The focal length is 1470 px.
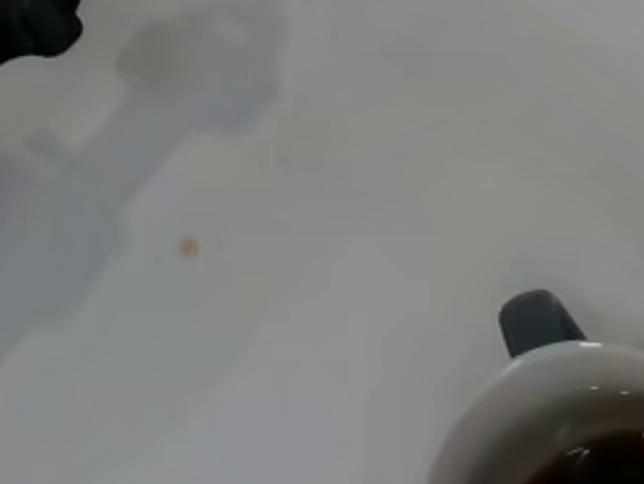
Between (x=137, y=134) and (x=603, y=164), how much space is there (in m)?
0.202

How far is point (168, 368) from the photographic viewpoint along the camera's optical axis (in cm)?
51.9

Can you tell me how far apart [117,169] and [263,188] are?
74 millimetres

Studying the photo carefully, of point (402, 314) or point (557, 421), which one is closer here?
point (557, 421)

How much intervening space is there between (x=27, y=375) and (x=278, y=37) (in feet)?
0.539

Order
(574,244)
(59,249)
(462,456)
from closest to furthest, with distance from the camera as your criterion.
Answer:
(462,456), (574,244), (59,249)

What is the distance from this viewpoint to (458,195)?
1.650ft

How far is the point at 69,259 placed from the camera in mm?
572

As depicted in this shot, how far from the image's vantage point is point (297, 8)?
1.947 ft

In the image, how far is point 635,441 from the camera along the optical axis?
1.248 feet

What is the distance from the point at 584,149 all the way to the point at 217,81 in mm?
168

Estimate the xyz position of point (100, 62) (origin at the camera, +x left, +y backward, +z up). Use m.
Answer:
(0.095, -0.631, 0.077)

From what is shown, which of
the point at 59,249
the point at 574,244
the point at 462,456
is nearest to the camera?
the point at 462,456

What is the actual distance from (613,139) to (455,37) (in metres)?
0.086

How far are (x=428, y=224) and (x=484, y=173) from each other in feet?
0.086

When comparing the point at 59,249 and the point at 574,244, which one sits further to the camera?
the point at 59,249

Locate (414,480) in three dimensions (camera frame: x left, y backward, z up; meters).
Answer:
(-0.028, -0.450, -0.073)

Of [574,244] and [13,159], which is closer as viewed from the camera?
[574,244]

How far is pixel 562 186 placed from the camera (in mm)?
485

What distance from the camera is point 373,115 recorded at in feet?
1.775

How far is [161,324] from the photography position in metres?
0.532

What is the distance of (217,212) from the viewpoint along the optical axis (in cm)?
55.0

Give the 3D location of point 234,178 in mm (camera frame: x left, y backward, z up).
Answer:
(33, -556, 24)
